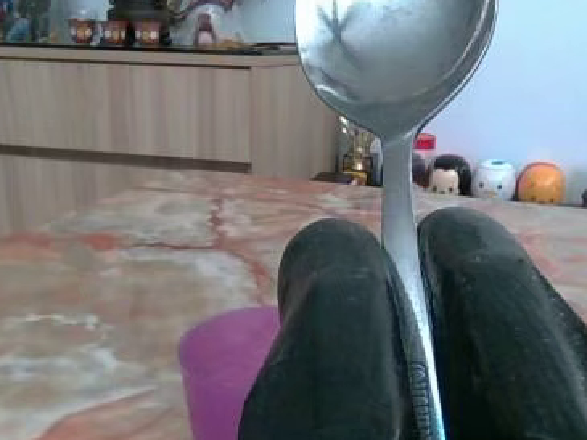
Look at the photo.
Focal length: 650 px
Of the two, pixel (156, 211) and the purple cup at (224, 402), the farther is pixel (156, 211).
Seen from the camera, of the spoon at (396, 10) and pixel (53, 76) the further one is pixel (53, 76).
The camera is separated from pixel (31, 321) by 463 millimeters.
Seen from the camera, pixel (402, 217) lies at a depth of 105 millimeters.
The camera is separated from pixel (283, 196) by 842 millimeters.
